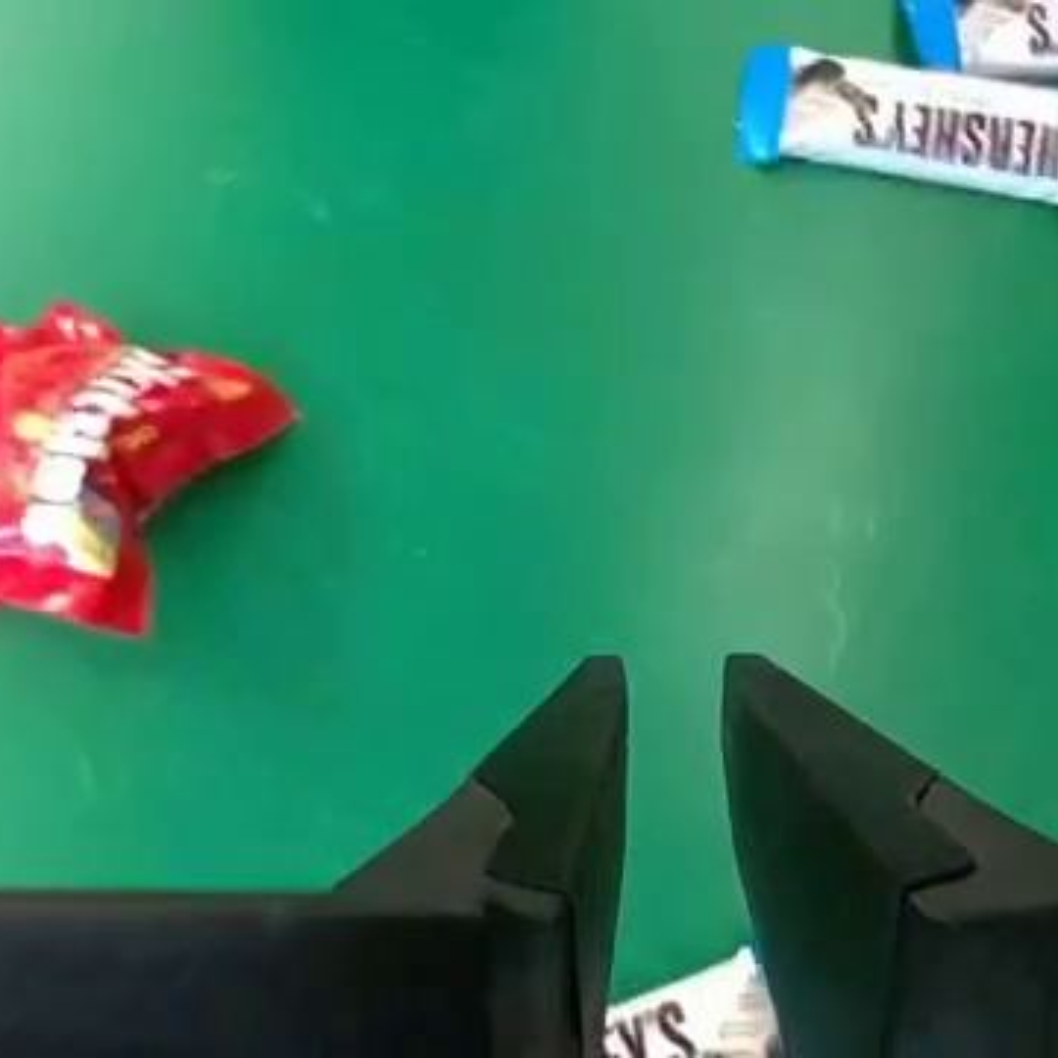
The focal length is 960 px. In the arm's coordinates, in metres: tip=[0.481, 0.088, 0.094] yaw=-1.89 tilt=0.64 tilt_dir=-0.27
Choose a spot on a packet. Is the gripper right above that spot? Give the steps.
Packet: at (997, 136)
Where the gripper would land: (662, 756)
Gap right in the image ≈ 0.085 m
Gap up in the image ≈ 0.146 m
Image right, in the arm's axes = (cos(yaw), sin(yaw)) = (cos(-1.89), sin(-1.89)) = (-0.314, -0.949)
Image up, in the arm's axes = (-sin(yaw), cos(yaw)) = (0.949, -0.314)
Move = gap right × image right + gap up × image up = 0.085 × (-0.314, -0.949) + 0.146 × (0.949, -0.314) = (0.112, -0.127) m
New position = tip + move = (0.481, 0.088) + (0.112, -0.127) = (0.593, -0.039) m
Length of the move = √(0.112² + (-0.127)²) = 0.169 m
Lined up (within 0.02 m)? 0.169 ≥ 0.02, so no
